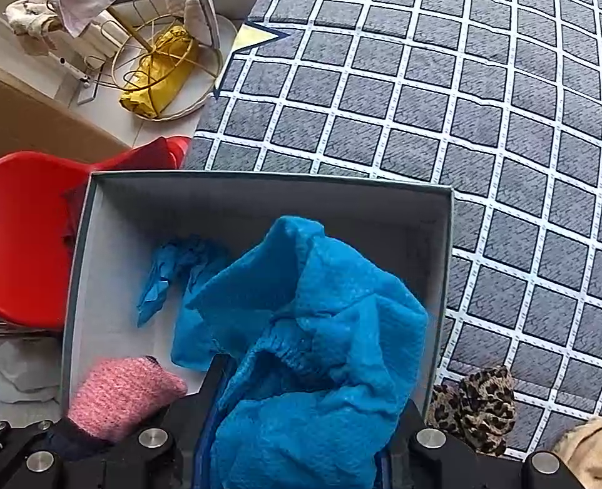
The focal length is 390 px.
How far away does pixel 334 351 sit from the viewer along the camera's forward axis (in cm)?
7.5

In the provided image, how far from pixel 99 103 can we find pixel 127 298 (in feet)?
3.72

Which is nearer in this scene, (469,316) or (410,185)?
(410,185)

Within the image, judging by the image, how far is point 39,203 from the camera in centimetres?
57.6

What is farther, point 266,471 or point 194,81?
point 194,81

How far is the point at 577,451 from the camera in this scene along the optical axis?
16.5cm

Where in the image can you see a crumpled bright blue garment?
(308, 388)

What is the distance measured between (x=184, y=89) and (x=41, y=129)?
437mm

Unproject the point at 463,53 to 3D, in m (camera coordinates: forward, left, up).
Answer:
(0.260, -0.128, 0.152)

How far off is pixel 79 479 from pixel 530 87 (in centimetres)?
33.4

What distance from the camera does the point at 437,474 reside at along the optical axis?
2.53 inches

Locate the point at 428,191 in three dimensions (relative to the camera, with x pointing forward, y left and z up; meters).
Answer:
(0.161, -0.056, 0.024)

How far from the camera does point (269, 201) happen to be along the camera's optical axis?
0.22 meters

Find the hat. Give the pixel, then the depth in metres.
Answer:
(124, 394), 0.135 metres

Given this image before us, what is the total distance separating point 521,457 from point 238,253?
0.25 m

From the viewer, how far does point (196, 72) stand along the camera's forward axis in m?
1.00

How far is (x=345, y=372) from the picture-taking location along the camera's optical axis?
0.07 meters

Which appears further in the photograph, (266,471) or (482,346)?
(482,346)

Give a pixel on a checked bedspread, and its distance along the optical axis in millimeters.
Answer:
(509, 87), 246 millimeters

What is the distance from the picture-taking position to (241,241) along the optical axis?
267 millimetres

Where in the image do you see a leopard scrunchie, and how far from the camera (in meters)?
(474,407), 0.186 meters
